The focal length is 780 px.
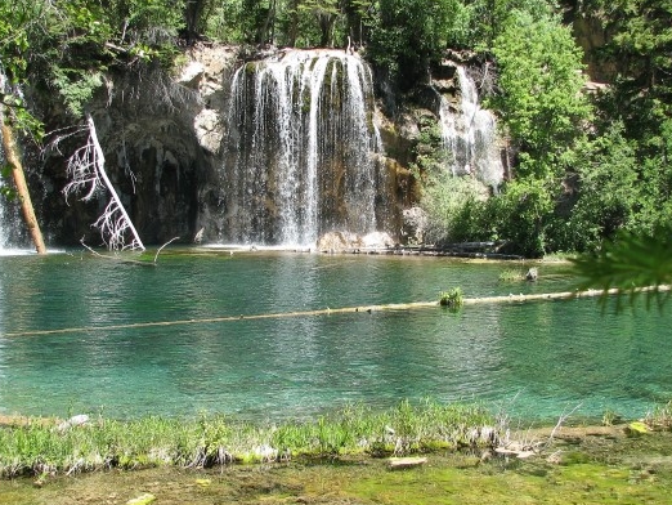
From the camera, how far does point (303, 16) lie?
1604 inches

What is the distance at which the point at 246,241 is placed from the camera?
36.0 metres

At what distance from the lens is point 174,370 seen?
1193 cm

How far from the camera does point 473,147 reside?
36.3 m

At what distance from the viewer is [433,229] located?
3239 centimetres

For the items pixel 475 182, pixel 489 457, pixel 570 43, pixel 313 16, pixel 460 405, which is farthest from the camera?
pixel 313 16

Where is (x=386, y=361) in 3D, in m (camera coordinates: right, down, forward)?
(0.81, 1.73, 12.44)

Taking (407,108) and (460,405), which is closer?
(460,405)

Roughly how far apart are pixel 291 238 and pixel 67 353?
73.9 feet

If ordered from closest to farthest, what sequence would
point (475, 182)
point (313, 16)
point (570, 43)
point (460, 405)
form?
point (460, 405) → point (570, 43) → point (475, 182) → point (313, 16)

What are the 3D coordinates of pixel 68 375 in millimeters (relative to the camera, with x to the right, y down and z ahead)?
(-3963, 1824, 11519)

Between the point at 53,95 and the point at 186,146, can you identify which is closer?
the point at 53,95

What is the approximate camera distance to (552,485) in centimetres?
631

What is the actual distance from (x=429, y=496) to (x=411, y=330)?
8.91m

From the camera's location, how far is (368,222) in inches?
1382

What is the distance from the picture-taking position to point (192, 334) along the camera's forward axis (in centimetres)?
1469

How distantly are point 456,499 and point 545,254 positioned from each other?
22769 mm

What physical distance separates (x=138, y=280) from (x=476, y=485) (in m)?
16.7

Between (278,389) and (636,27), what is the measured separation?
2517 cm

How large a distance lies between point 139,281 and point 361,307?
728 cm

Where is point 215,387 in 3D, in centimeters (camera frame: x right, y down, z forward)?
(-168, 187, 1085)

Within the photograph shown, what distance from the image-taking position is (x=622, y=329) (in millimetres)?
15054

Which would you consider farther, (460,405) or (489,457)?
(460,405)
